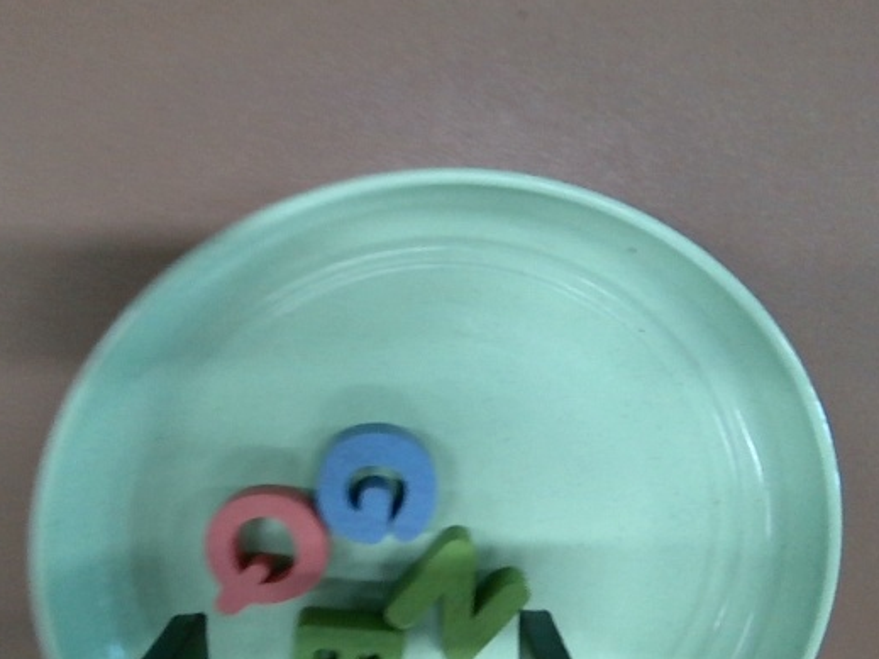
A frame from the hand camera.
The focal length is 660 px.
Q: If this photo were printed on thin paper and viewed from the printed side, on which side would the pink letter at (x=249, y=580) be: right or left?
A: left
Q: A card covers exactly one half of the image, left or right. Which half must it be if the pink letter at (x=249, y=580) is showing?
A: right
